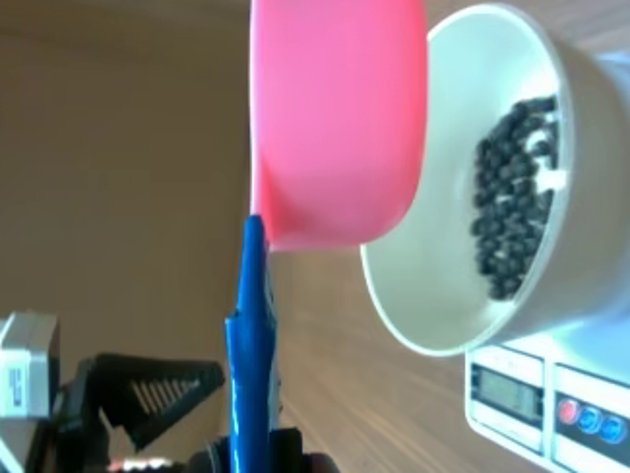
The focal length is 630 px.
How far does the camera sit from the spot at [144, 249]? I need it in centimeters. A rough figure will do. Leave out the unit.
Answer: 101
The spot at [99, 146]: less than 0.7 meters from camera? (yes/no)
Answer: No.
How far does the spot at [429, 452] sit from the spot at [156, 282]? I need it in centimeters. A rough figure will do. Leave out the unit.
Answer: 65
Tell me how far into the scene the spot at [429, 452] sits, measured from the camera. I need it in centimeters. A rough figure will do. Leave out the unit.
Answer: 48
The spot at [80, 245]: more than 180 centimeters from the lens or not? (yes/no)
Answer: No.
